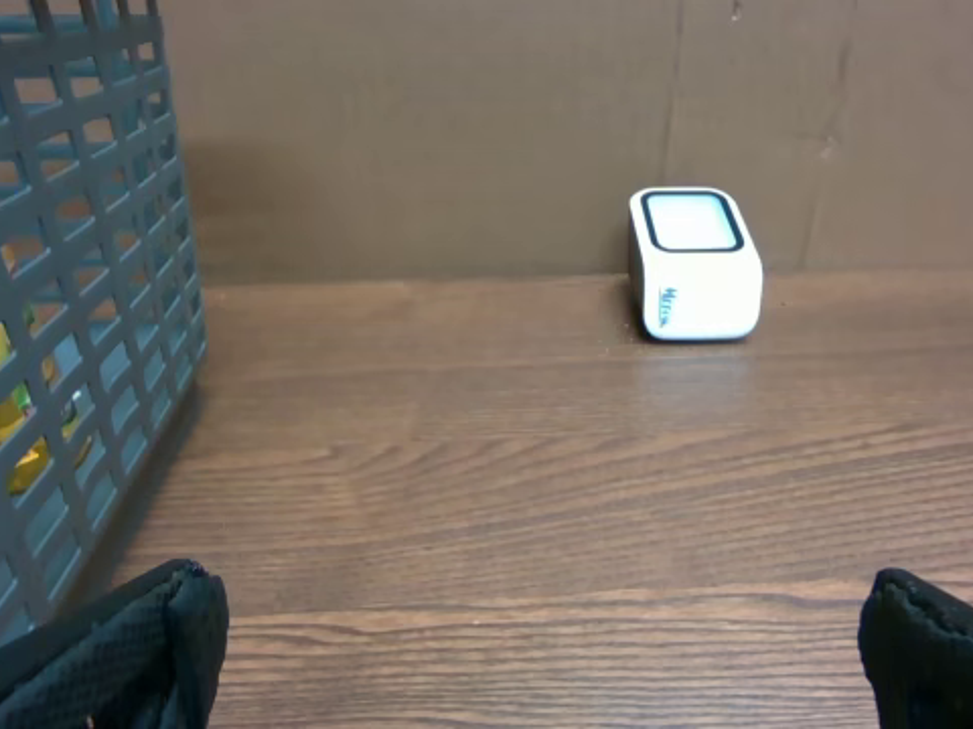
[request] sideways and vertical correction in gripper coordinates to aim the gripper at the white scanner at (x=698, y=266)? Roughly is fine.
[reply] right by 0.12 m, down by 0.08 m
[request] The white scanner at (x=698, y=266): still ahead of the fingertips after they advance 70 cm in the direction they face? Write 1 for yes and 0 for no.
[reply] 0
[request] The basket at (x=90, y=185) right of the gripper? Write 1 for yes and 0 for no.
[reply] 0
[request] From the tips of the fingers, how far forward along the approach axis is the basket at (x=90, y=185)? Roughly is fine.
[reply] roughly 0.20 m
